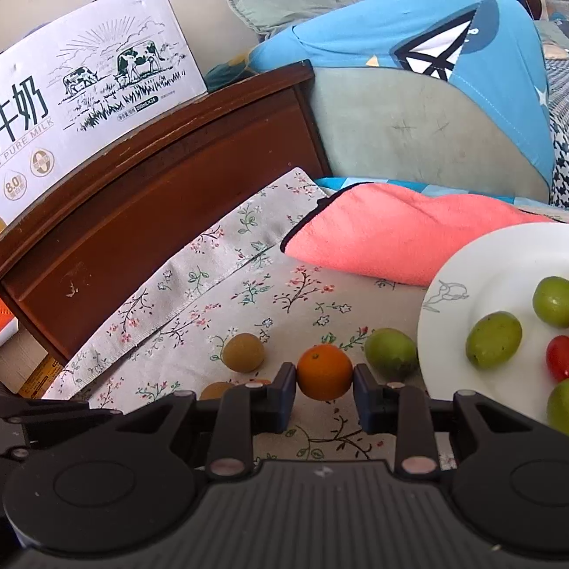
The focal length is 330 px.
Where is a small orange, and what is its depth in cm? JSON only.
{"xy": [325, 370], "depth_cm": 13.2}
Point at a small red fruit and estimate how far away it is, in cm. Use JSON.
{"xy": [563, 352], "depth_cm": 13.6}
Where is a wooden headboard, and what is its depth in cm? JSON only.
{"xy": [85, 247], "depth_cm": 27.3}
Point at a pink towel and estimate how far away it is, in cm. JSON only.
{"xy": [391, 232], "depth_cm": 26.2}
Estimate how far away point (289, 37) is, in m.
0.36
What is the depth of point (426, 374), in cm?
16.4
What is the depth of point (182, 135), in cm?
29.6
